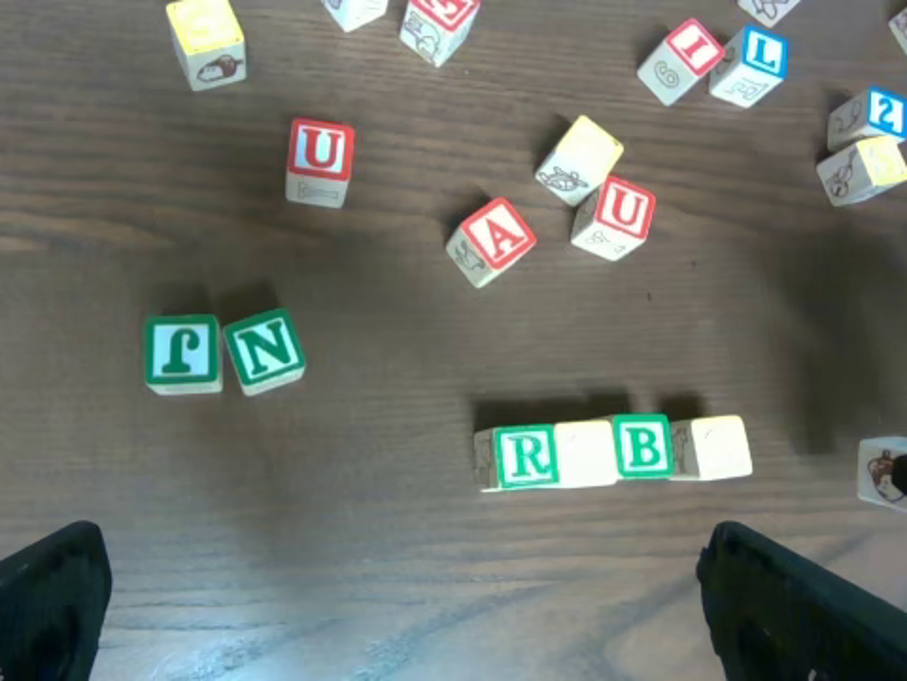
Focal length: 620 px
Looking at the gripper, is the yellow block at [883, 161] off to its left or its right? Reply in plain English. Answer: Right, that's it.
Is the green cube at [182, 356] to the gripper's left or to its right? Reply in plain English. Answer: I'd say left.
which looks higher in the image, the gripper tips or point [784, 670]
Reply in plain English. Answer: In the image, the gripper tips appear higher than point [784, 670].
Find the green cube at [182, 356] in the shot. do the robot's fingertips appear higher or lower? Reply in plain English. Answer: The robot's fingertips are lower in the shot.
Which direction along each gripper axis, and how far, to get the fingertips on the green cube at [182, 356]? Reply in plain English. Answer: Shift 9.2 cm to the left, 4.8 cm down and 16.0 cm forward.
